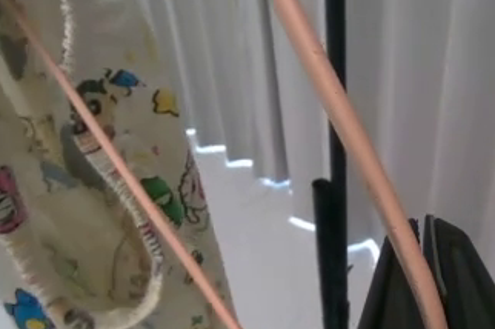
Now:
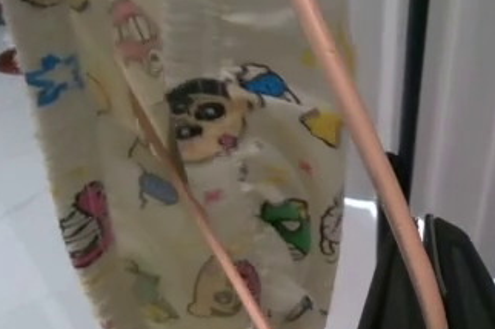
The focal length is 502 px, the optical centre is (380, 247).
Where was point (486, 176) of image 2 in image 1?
[433, 189]
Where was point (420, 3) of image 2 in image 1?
[338, 35]
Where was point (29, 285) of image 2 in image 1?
out of view
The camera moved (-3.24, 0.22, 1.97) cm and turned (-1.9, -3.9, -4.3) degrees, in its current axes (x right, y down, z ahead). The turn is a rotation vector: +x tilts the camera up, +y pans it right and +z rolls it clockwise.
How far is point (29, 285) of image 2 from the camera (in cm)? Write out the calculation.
Same point in image 1: out of view, so can't triangulate
Depth ≈ 144.8 cm
